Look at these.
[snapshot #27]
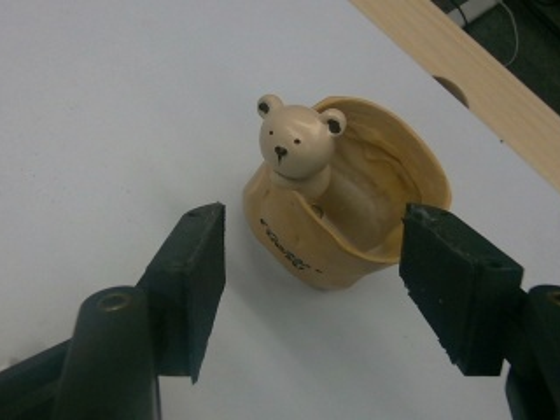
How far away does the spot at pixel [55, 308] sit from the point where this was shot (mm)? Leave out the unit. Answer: 186
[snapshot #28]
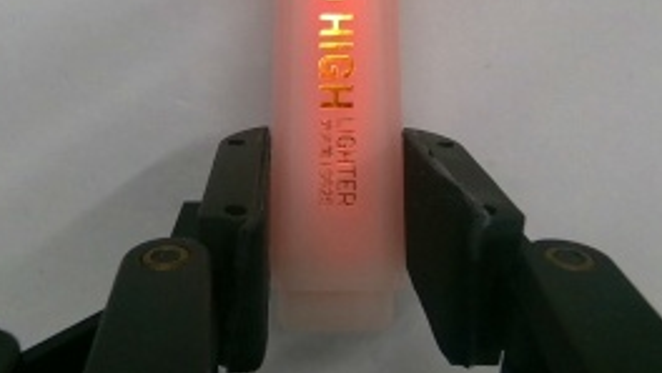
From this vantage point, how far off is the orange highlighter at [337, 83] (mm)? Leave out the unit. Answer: 92
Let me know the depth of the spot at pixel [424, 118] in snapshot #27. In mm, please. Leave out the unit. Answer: 273
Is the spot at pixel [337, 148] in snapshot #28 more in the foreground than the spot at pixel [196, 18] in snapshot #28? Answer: Yes
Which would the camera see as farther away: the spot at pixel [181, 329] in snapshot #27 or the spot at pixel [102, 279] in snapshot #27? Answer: spot at pixel [102, 279] in snapshot #27
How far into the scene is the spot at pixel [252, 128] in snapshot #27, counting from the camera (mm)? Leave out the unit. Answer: 244
